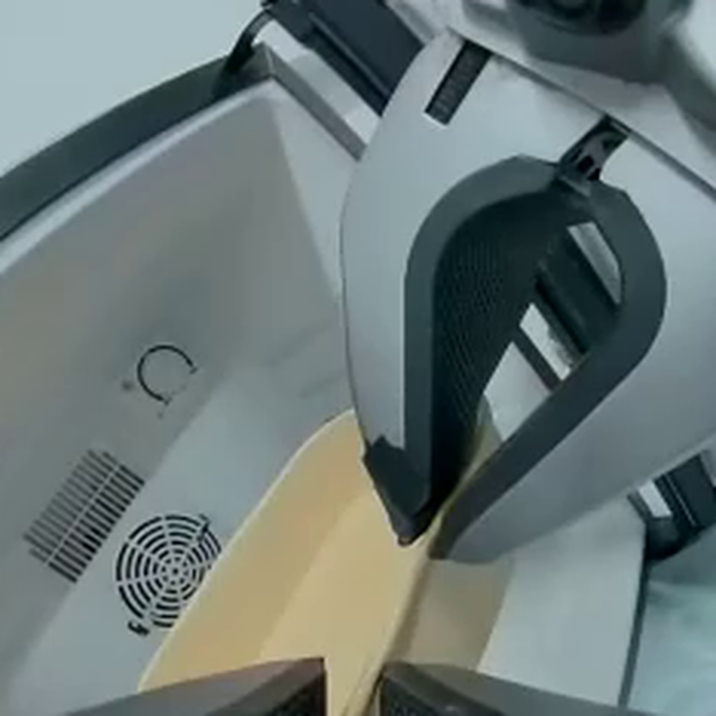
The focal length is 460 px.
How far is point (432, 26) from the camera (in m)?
0.161
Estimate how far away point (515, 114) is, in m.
0.090
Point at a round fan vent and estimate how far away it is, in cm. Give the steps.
Position in the image: (166, 555)
Edges: (131, 610), (194, 515)
Size in pixels = √((194 - 131)² + (610 - 515)²) = 114 px
Actual size ≈ 8.1 cm
Distance from the camera = focal length · actual size / size in pixels = 460 · 8.1 / 114 = 32.7 cm
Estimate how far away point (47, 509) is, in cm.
27.6
